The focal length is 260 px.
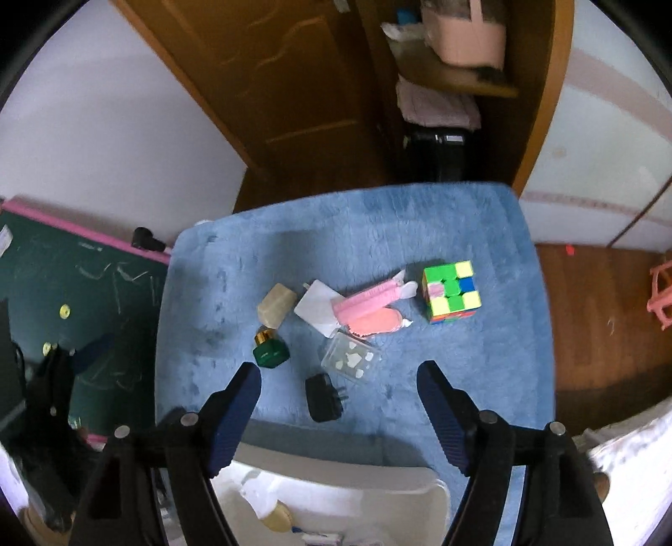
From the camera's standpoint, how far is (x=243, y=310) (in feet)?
1.25

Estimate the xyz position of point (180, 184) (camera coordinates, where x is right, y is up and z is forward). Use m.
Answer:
(-0.690, 0.485, 0.893)

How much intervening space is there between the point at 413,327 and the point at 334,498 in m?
0.25

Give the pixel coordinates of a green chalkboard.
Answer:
(84, 286)

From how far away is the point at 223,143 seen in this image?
1121 mm

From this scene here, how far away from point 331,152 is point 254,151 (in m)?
0.45

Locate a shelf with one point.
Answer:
[458,80]

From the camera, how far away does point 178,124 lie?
0.79 m

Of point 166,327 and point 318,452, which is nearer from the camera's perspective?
point 318,452

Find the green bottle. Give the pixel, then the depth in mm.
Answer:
(271, 351), 313 mm

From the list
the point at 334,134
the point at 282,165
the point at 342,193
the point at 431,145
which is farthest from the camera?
the point at 282,165

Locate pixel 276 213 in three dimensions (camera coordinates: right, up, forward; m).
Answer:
(-0.108, 0.140, 0.417)

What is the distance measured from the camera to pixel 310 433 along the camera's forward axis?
304mm

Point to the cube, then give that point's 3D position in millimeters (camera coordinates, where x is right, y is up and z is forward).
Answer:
[452, 296], at (118, 0, 256)

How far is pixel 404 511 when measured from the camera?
0.24 m

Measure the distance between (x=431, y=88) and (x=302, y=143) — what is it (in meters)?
0.99

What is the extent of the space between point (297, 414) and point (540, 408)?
32.1 cm

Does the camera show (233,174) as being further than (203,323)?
Yes

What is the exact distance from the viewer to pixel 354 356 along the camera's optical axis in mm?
318

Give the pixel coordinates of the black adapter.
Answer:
(321, 397)

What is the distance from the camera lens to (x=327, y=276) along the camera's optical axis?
1.176 ft

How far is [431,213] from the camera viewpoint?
1.128 feet
